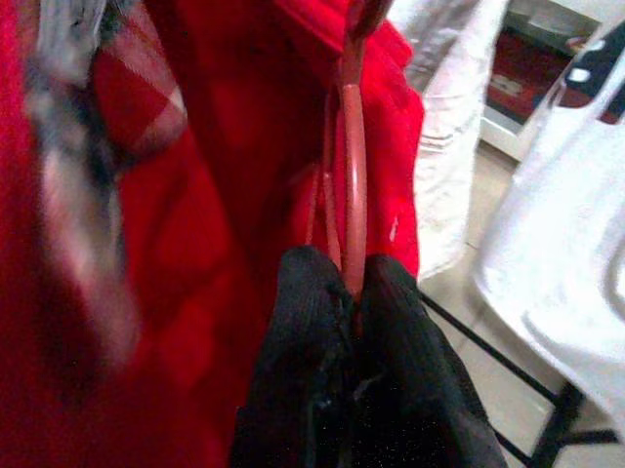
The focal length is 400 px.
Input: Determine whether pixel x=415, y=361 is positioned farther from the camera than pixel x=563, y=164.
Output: no
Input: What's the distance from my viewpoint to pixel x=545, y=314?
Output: approximately 518 mm
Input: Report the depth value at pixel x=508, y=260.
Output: approximately 513 mm
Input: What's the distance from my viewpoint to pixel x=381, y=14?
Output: approximately 82 mm
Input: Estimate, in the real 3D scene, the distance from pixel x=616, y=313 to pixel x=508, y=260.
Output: approximately 126 mm
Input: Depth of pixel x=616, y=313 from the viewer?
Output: approximately 445 mm
